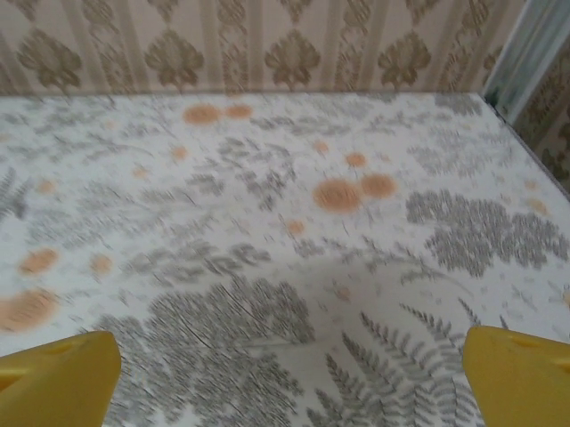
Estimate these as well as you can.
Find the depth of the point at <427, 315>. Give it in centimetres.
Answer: I'd estimate 23.5 cm.
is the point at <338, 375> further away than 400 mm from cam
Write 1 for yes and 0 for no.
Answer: 0
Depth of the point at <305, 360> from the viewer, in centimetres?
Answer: 21.2 cm.
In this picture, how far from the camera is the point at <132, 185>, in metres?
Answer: The point at <132, 185> sits about 0.305 m away.
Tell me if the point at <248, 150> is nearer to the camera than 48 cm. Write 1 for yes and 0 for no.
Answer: 1
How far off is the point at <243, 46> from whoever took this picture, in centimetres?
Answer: It's about 40.9 cm away.
